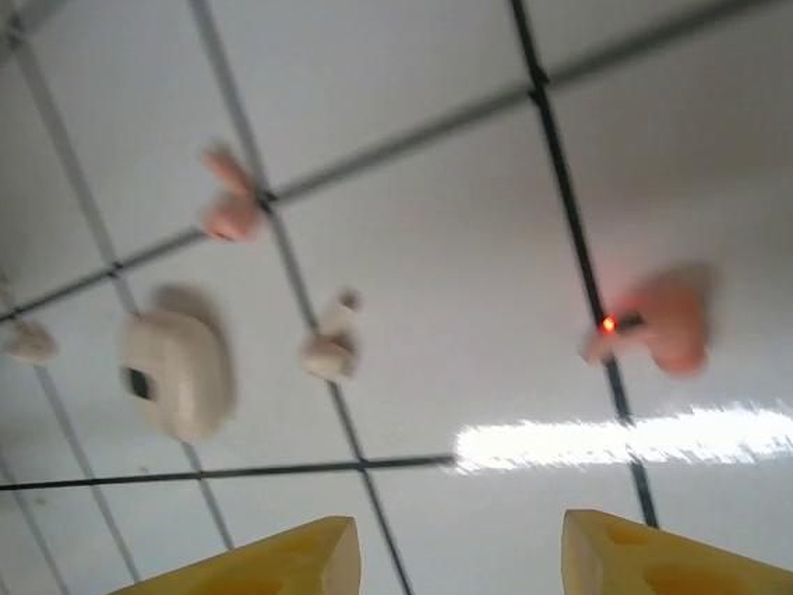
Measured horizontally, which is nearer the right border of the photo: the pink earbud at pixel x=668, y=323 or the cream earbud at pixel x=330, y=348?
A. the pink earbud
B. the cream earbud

A.

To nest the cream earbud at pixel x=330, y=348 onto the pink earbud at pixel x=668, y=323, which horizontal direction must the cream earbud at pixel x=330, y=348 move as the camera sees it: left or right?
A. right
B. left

A.

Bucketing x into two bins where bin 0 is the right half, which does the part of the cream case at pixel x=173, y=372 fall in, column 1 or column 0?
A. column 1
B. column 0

A.

